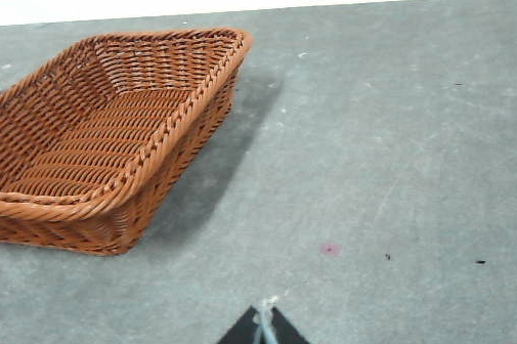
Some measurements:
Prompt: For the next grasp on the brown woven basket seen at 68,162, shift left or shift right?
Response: Going by the photo, left.

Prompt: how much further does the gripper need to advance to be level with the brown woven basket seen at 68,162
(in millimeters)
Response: 279 millimeters in the pointing direction.

